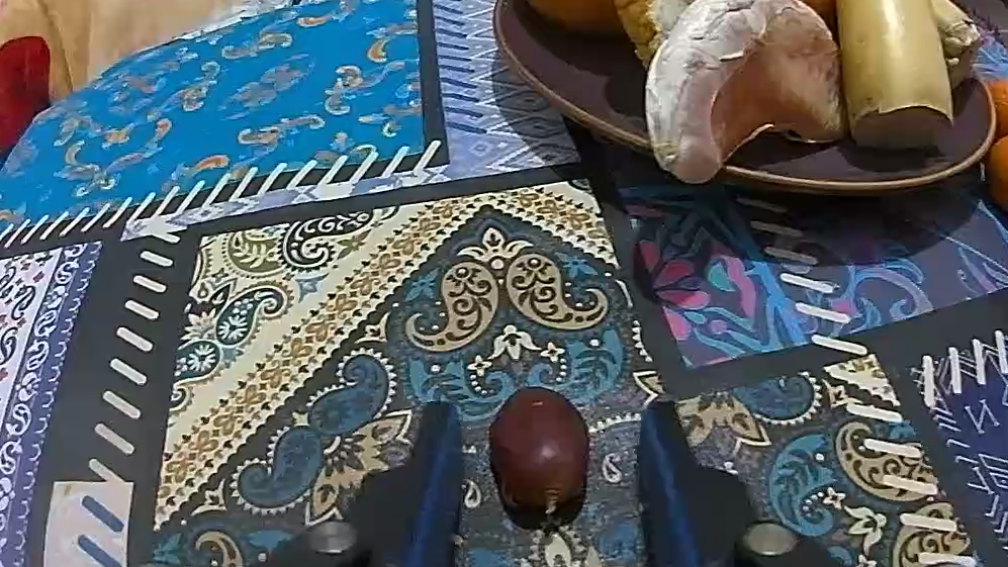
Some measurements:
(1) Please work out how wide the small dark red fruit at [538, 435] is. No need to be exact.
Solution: 2 cm
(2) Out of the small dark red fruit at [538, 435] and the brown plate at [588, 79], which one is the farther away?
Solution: The brown plate
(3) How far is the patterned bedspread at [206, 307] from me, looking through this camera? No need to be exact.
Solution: 15 cm
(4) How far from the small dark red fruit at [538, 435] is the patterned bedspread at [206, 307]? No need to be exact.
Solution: 10 cm
